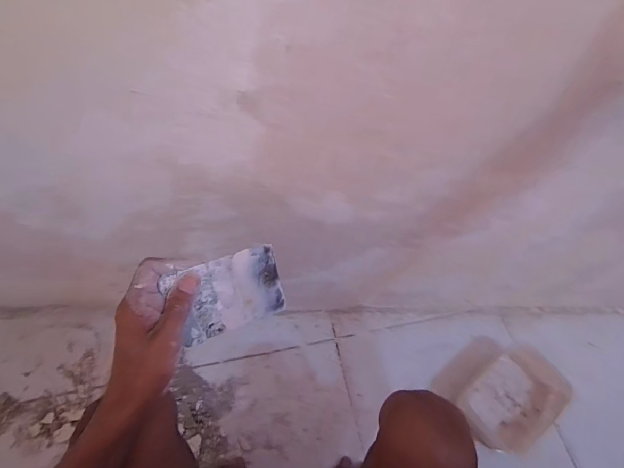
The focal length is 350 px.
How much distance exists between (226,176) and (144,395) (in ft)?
0.777

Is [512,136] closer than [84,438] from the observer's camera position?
No

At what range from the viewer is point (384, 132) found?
0.356 metres

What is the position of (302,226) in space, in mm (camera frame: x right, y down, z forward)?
(-14, -12, 525)

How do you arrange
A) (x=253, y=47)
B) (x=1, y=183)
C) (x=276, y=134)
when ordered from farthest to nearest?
(x=1, y=183)
(x=276, y=134)
(x=253, y=47)

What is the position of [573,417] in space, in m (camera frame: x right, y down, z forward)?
(0.624, 0.437, 0.840)

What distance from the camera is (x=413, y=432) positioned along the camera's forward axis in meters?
0.351

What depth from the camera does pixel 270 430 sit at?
728 mm

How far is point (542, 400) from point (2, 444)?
108.0 cm

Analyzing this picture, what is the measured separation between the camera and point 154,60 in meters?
0.289

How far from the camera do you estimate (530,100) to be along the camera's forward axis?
0.324 metres

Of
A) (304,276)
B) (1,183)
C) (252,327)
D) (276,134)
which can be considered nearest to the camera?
(276,134)

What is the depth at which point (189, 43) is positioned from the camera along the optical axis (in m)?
0.276

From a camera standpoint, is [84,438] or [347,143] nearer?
[84,438]

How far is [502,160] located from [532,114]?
6.7 cm

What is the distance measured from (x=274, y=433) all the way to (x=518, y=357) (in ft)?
1.787

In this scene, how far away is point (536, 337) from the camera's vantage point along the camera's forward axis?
923 mm

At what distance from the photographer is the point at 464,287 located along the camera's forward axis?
2.416 feet

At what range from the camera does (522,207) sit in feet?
1.560

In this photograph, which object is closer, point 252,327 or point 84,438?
point 84,438

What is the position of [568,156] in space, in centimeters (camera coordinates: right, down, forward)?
(28.7, -8.7, 39.5)

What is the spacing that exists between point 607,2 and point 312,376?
0.739 m

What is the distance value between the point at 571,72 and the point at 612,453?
2.857 ft
